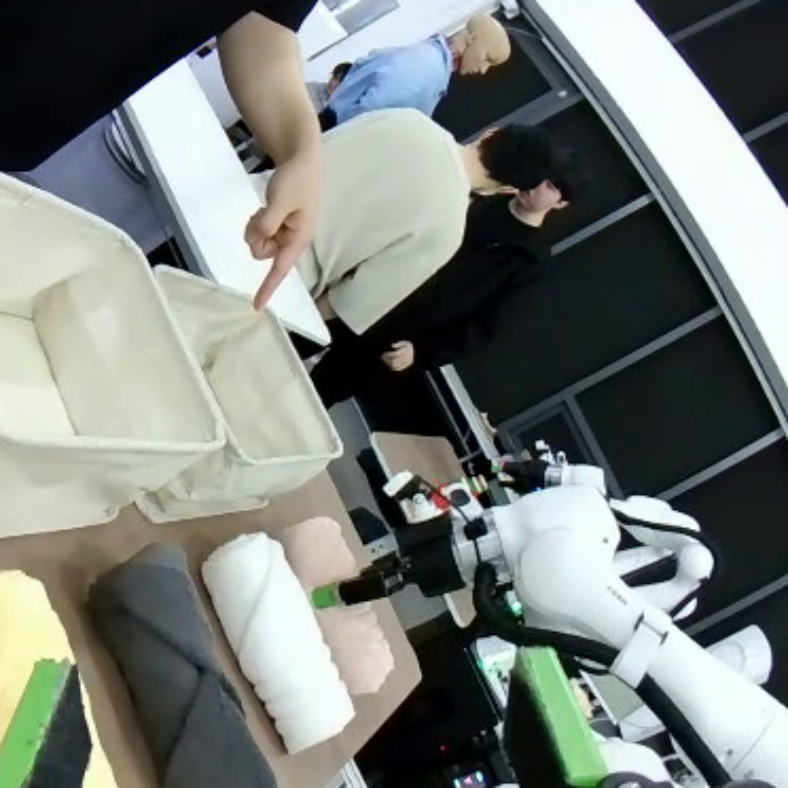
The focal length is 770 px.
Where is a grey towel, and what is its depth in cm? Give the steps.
Position in the image: (145, 606)
Edge pixels: (136, 707), (221, 674)
Apparent span = √((221 − 136)² + (707 − 674)²) = 91 px
Actual span ≈ 6.6 cm
Depth = focal length × actual span / apparent span = 770 × 6.6 / 91 = 55.8 cm
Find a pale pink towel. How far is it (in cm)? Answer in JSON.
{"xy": [318, 560], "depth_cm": 90.4}
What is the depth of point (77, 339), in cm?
65.4
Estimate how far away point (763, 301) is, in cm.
353.5
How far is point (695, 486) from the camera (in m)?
4.039
